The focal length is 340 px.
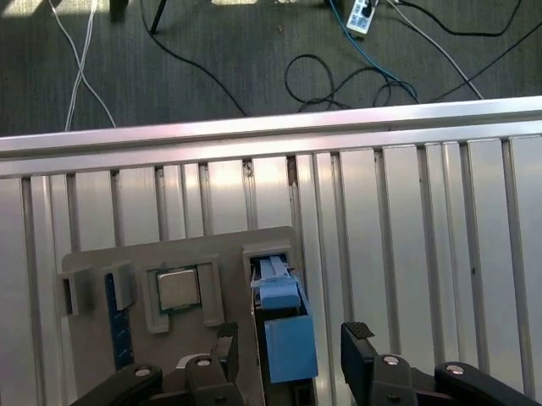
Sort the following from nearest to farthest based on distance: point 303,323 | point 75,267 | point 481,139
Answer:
point 303,323 < point 75,267 < point 481,139

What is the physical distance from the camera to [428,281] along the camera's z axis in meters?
0.31

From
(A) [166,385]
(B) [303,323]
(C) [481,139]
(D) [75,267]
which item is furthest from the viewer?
(C) [481,139]

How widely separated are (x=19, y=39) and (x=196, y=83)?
63.2 centimetres

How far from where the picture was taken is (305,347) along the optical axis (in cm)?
14.4

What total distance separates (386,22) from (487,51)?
378mm

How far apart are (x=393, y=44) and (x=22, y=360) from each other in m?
1.30

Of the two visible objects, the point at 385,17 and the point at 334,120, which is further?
the point at 385,17

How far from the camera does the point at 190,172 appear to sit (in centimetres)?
30.4

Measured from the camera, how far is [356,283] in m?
0.30

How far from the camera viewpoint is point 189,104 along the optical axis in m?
1.15

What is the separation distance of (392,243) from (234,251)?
0.14 m

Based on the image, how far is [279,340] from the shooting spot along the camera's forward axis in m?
0.14

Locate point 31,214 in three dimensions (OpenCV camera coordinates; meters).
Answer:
(-0.216, 0.007, 0.303)

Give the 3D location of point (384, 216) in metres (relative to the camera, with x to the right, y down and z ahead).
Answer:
(0.107, 0.009, 0.309)

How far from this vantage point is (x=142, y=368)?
0.11 meters

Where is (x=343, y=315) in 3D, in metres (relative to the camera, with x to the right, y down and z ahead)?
(0.068, 0.099, 0.304)

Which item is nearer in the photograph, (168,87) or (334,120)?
(334,120)

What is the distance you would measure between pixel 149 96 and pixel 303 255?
3.419 feet

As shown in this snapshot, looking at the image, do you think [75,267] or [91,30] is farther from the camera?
[91,30]

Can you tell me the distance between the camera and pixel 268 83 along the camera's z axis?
1.16 m

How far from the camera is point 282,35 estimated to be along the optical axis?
1158mm

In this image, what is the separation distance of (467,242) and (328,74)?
3.225 ft
